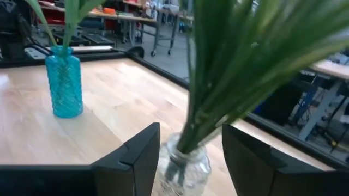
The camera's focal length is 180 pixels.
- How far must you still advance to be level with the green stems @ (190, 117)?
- ~0.023 meters
